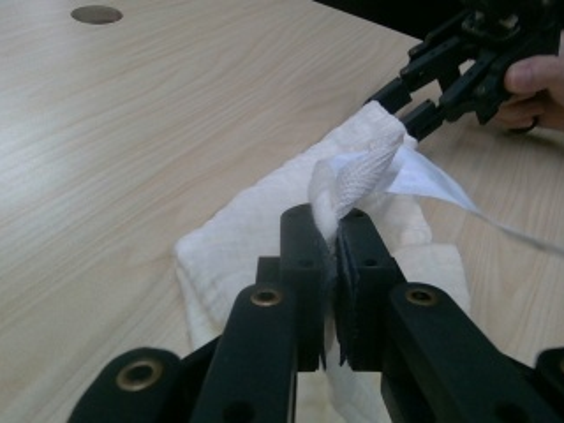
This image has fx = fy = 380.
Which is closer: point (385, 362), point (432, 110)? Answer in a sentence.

Point (385, 362) is the nearer one.

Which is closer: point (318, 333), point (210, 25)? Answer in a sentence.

Point (318, 333) is the nearer one.

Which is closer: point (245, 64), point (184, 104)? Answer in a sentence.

Point (184, 104) is the nearer one.

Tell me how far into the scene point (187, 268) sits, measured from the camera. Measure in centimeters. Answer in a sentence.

It's roughly 19.8 centimetres from the lens.

